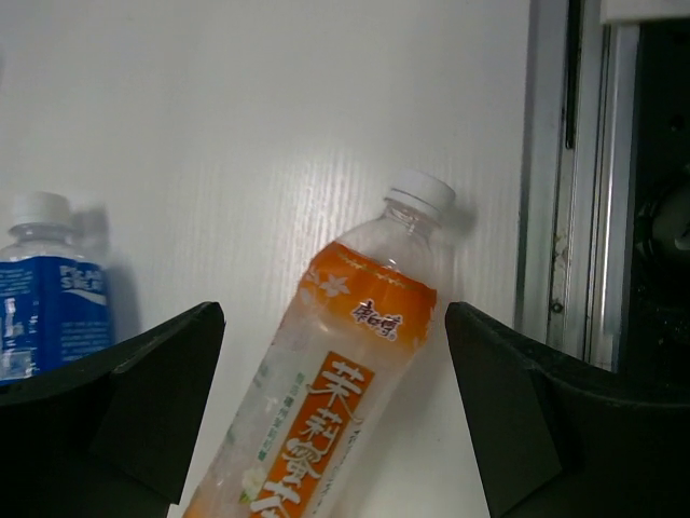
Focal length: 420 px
For the blue-labelled bottle seen at (54, 294) to line up with the gripper, a person would need to move it in this view to the right.
direction to move the blue-labelled bottle seen at (54, 294) to reach the orange white-capped bottle seen at (350, 335), left or right: right
